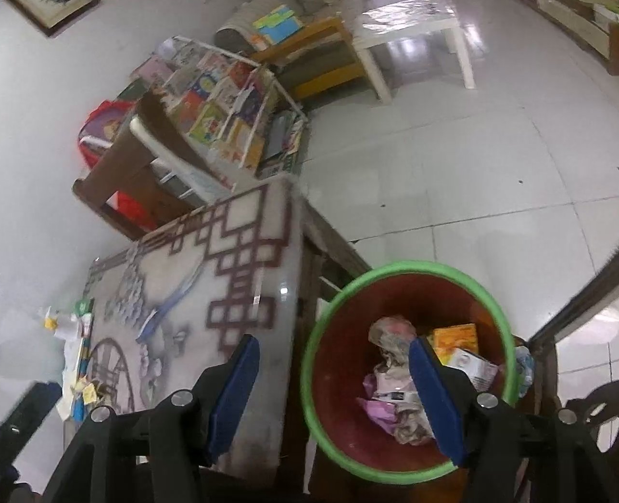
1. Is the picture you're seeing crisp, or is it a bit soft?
It's a bit soft and grainy, with fine details smeared.
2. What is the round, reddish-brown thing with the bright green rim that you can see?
It's a bin with some rubbish in it.
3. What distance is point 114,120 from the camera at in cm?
91.5 cm
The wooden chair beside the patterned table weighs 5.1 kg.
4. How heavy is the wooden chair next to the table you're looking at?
5.1 kg
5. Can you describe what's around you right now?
I'm looking down at a tilted view of a room with a pale tiled floor and a patterned table. Below me is a round bin with a green rim, holding crumpled wrappers and small boxes. Further back there's a wooden chair, a rack of colourful books or magazines and a small white table.
